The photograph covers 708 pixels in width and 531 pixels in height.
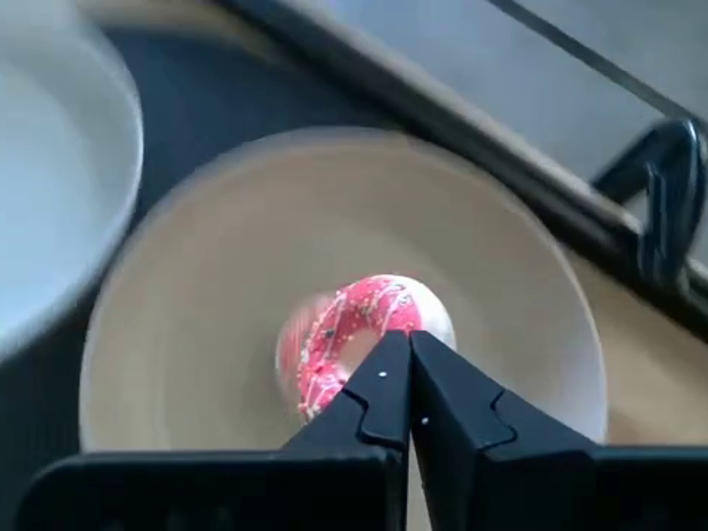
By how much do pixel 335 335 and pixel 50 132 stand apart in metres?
0.192

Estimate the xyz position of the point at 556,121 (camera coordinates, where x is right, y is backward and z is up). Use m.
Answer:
(0.609, -1.412, 0.431)

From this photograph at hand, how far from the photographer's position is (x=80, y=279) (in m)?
0.194

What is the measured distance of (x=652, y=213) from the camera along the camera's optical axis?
230mm

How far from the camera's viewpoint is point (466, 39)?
1.499 metres

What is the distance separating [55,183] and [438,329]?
0.196 m

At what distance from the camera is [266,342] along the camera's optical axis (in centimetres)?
20.4

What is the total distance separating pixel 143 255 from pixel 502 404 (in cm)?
15.9

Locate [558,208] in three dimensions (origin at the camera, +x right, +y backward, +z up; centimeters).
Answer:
(10.2, -23.4, 2.8)

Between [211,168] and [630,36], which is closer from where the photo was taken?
[211,168]

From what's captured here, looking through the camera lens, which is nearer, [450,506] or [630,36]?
[450,506]

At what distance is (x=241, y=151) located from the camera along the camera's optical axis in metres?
0.244

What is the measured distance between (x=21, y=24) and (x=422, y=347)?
0.267 m

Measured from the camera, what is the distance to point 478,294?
223 mm

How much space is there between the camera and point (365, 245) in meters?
0.227

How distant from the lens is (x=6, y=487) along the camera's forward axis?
7.00 inches

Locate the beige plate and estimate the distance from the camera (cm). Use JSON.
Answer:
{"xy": [508, 295], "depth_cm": 21.9}

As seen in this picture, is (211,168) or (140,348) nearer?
(140,348)

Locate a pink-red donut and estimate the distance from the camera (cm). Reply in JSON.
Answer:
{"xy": [359, 338], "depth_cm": 13.4}
